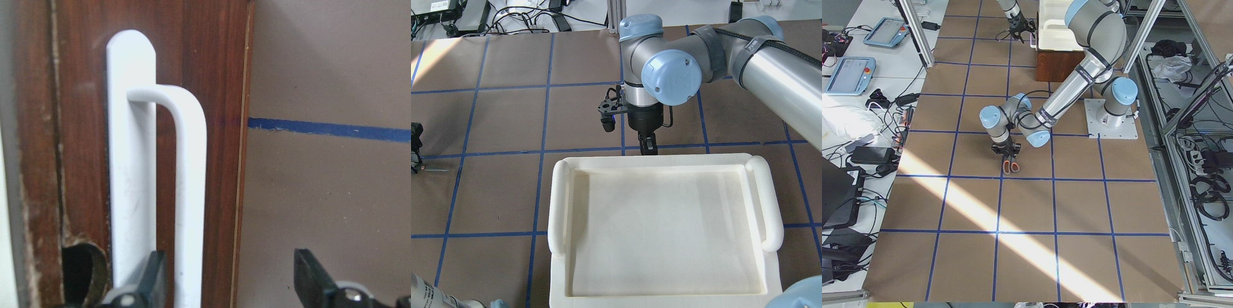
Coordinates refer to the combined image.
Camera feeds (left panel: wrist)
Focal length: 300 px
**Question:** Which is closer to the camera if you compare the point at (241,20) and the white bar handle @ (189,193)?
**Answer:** The white bar handle @ (189,193).

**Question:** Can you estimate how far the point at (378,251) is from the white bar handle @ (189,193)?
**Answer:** 19.8 cm.

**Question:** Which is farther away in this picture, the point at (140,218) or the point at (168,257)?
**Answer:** The point at (168,257).

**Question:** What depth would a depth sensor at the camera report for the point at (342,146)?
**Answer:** 24.0 cm.

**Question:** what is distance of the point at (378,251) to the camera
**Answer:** 23.9 cm.

